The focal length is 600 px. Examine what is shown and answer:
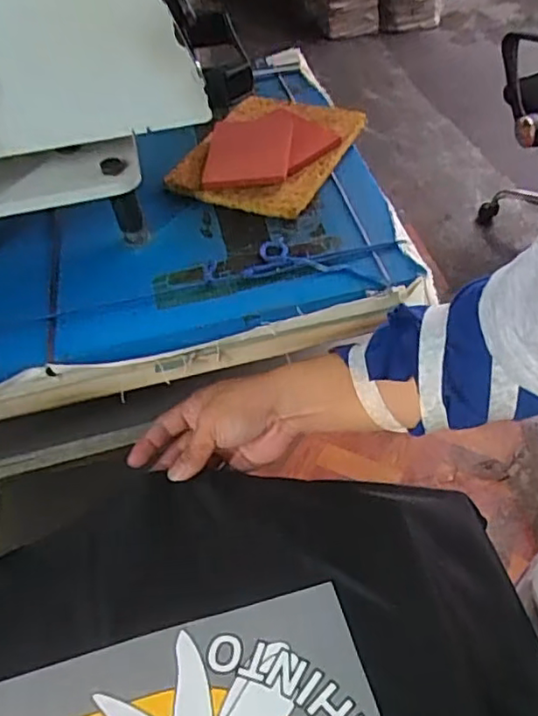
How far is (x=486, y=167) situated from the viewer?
2.407 meters

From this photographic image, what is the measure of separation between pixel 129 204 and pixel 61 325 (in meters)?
0.115

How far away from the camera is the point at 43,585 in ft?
1.514

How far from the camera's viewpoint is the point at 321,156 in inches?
22.79

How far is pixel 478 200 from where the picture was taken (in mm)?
2287

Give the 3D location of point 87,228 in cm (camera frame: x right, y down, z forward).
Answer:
(-15.3, -10.9, 53.8)

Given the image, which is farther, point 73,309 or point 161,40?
point 73,309

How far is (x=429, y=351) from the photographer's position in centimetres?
41.0

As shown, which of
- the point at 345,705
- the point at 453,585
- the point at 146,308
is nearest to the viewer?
the point at 345,705

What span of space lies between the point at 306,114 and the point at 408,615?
49.6cm

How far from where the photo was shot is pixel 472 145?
2.510 metres

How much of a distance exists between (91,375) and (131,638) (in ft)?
0.644

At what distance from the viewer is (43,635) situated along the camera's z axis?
440 millimetres

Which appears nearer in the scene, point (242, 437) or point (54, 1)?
point (54, 1)

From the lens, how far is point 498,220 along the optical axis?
2.212 m

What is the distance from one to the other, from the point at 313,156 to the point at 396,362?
257 millimetres

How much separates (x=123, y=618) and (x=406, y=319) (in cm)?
30.0

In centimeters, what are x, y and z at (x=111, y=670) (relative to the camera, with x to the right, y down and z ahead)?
(-11.0, 22.0, 41.9)

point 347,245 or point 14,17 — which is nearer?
point 14,17

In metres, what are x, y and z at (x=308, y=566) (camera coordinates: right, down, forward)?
(0.031, 0.161, 0.450)

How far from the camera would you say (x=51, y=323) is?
0.485 m

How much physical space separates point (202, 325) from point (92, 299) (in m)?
0.096

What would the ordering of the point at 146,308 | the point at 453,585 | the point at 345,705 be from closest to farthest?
the point at 345,705
the point at 453,585
the point at 146,308
